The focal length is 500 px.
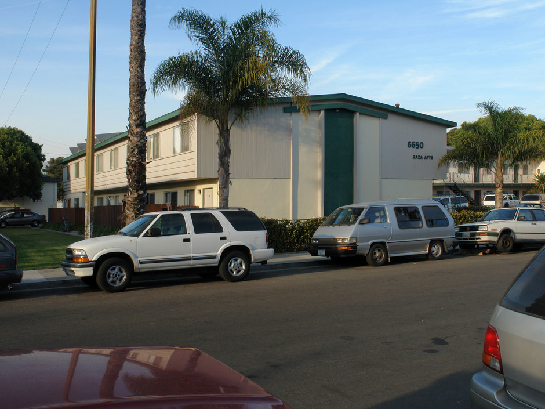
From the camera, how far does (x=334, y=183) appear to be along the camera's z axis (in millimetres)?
24907

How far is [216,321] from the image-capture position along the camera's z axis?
8.12 metres

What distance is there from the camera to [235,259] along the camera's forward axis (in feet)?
40.8

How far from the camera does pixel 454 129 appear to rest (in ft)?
256

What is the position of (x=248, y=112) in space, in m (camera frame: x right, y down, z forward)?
(-0.96, -3.69, 19.97)

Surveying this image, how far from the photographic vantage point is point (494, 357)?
139 inches

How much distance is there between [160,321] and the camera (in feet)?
26.7

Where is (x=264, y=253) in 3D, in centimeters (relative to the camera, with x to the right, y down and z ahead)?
(-20, 126, 1277)

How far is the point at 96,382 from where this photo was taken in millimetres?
2178

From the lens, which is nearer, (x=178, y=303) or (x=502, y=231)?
(x=178, y=303)

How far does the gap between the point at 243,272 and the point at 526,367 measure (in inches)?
376

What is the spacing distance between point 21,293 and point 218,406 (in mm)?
10561

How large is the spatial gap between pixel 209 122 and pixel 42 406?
745 inches

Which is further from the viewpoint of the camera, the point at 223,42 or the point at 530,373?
the point at 223,42

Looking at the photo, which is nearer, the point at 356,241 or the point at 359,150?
the point at 356,241

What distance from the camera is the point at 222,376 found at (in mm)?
2461

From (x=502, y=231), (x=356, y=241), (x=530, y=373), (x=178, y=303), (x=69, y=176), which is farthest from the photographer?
(x=69, y=176)

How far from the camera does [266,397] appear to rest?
2.26 m

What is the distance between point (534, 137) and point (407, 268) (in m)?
18.8

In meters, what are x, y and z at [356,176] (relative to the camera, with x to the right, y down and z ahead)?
(4.30, -1.45, 25.39)

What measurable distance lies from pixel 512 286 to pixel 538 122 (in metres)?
82.1

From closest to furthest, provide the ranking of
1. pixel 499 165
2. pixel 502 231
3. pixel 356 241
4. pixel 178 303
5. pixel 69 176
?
pixel 178 303 < pixel 356 241 < pixel 502 231 < pixel 499 165 < pixel 69 176

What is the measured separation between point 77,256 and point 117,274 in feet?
3.12
